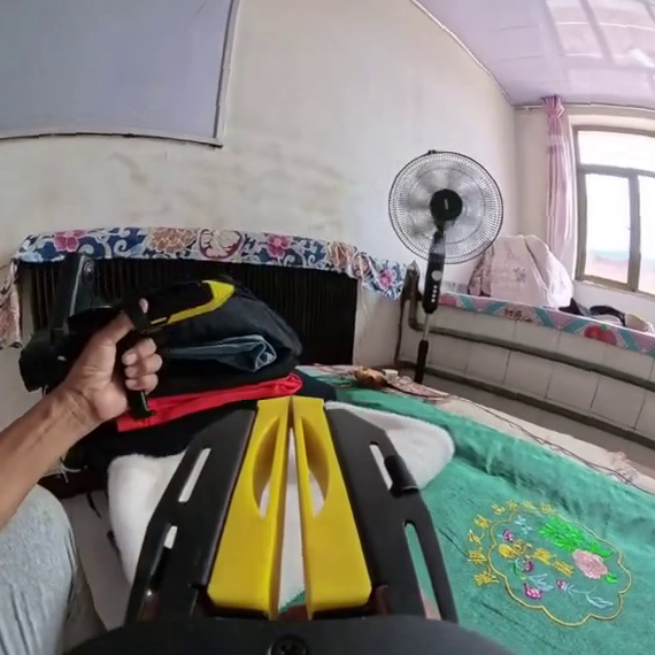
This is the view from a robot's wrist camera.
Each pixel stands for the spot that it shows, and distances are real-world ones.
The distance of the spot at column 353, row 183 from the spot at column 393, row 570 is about 166 cm.
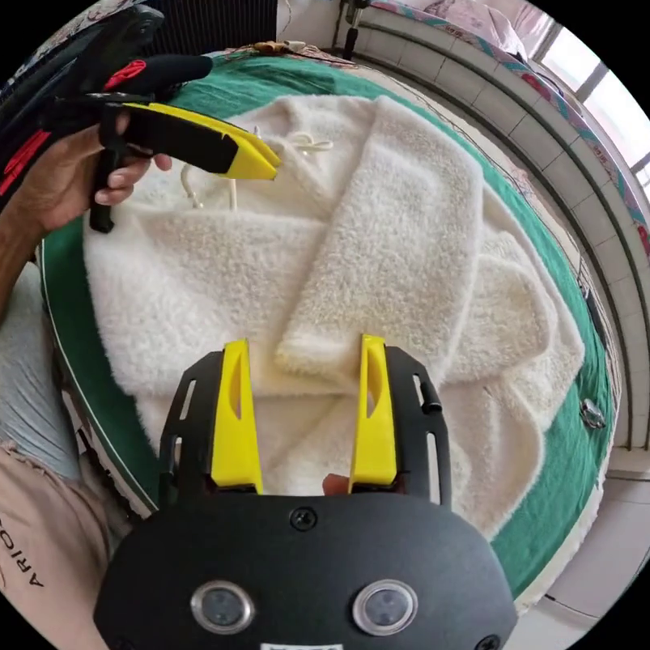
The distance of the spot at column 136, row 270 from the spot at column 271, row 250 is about 12 cm.
